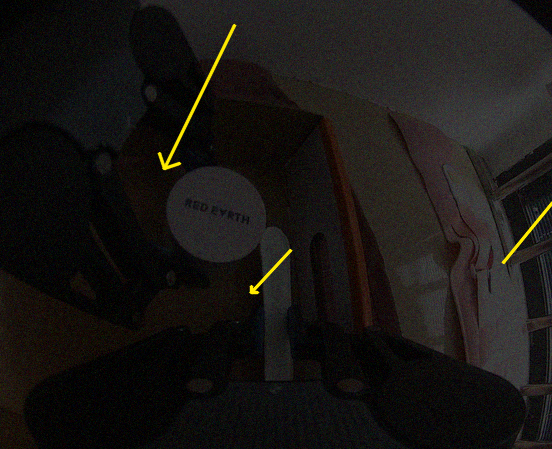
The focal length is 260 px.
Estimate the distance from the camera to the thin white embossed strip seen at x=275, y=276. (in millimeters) 149 mm
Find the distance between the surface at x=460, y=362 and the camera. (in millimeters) 56 mm
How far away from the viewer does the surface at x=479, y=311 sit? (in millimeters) 252 mm
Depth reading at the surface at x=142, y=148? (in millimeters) 170 mm
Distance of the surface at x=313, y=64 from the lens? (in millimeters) 272 mm
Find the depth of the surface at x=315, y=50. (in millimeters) 251 mm
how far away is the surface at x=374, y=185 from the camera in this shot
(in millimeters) 267 mm
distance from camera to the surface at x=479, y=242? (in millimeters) 271 mm
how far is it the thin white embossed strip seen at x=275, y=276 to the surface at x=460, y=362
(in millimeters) 109 mm
